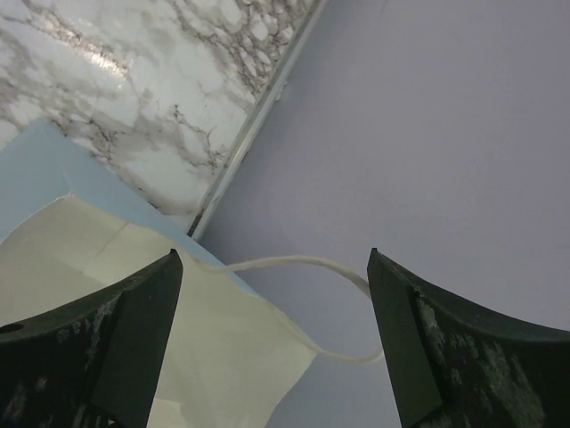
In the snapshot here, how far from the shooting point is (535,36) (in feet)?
1.000

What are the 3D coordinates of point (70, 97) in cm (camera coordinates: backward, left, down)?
(-34.6, 21.7, -11.8)

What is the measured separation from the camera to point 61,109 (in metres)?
0.345

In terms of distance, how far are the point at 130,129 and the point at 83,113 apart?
0.048 m

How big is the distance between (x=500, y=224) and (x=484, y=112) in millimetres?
106

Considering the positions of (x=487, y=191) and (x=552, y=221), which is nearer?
(x=552, y=221)

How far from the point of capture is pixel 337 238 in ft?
1.200

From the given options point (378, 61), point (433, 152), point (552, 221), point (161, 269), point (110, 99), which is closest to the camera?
point (161, 269)

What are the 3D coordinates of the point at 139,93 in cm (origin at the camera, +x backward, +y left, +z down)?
(-38.2, 16.3, -13.5)

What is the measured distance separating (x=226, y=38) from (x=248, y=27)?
3.3 centimetres

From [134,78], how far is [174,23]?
0.074 meters

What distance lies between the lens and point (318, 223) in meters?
0.390

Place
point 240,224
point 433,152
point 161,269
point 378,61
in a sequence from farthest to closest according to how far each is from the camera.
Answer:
point 240,224 > point 378,61 > point 433,152 > point 161,269

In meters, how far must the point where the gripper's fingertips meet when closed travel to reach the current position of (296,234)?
0.258

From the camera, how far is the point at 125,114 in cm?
38.0

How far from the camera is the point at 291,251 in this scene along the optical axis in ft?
1.320

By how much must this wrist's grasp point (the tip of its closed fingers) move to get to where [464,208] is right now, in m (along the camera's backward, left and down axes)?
(-0.145, -0.156, -0.026)

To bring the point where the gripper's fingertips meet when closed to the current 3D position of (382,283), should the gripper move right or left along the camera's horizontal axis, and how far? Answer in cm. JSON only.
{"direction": "right", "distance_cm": 4.1}

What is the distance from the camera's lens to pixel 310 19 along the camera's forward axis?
1.603 feet

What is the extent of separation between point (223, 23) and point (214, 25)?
1.3 cm

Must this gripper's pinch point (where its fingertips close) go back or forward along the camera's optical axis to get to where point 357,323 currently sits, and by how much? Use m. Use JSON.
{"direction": "forward", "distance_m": 0.175}

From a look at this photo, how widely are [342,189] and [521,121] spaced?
6.83 inches

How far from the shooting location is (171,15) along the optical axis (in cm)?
37.6

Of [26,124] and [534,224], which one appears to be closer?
[534,224]

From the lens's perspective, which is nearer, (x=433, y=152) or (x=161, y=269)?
(x=161, y=269)

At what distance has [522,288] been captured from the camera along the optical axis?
25.1cm

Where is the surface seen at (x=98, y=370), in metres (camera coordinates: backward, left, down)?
(-0.084, 0.046, 0.038)
